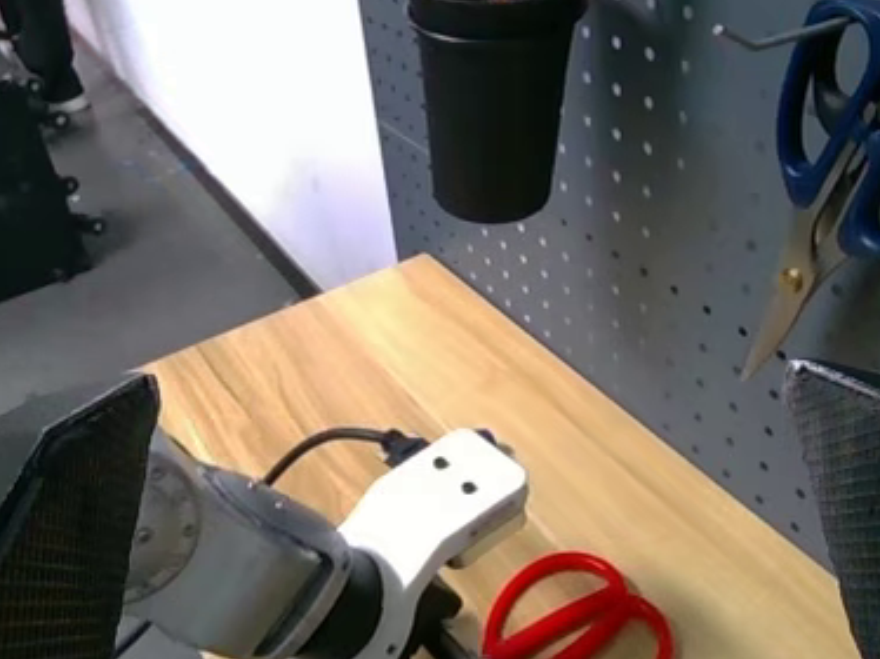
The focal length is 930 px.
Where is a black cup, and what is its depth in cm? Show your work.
Position in the image: (492, 55)
Edge pixels: (424, 89), (566, 70)
Apparent span = √((566 - 424)² + (89 - 70)²) = 143 px
Physical span ≈ 6.7 cm
Distance from the camera = focal length · physical span / apparent span = 930 · 6.7 / 143 = 43.6 cm
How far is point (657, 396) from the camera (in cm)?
58.2
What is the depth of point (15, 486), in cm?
7.1
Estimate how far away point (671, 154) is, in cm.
46.1
